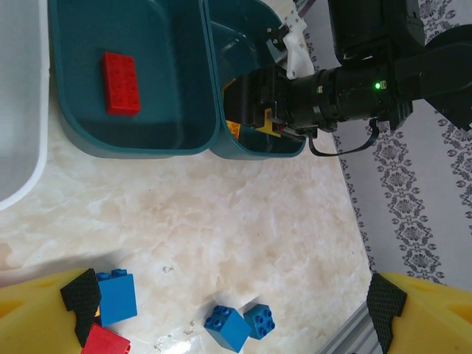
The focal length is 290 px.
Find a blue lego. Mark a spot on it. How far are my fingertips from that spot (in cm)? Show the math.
Where the fingertips would meet: at (233, 285), depth ≈ 9.4 cm
Blue lego: at (226, 326), depth ≈ 32.5 cm
Forward = object depth − fingertip depth = 32.5 − 9.4 = 23.1 cm
Right of the fingertips ≈ -0.6 cm
Down from the fingertips ≈ 13.1 cm
Total distance = √(forward² + right² + down²) = √(23.1² + (-0.6)² + 13.1²) = 26.6 cm
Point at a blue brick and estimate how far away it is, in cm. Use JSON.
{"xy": [258, 317], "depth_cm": 36.8}
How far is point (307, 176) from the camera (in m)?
0.532
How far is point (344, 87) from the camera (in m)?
0.276
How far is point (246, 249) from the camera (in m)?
0.406
